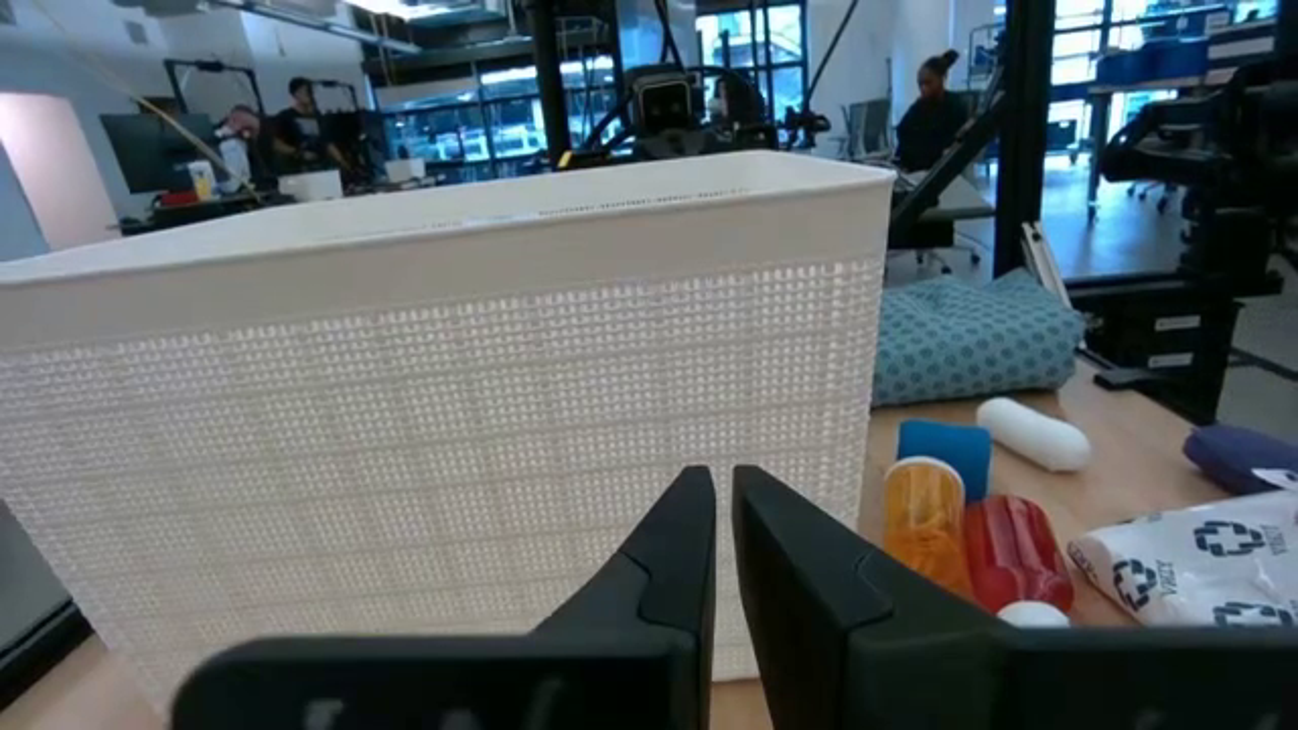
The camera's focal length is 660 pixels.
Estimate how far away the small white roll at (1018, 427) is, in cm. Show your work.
Real span ~ 7.9 cm
Opposite edges: (979, 407), (1088, 462)
Apparent span = sqrt((1088 - 979)**2 + (462 - 407)**2) = 122 px
Distance = focal length * real span / apparent span = 660 * 7.9 / 122 = 42.7 cm
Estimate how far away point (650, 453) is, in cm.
24.8
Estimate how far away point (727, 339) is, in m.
0.230
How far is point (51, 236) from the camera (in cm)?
406.4
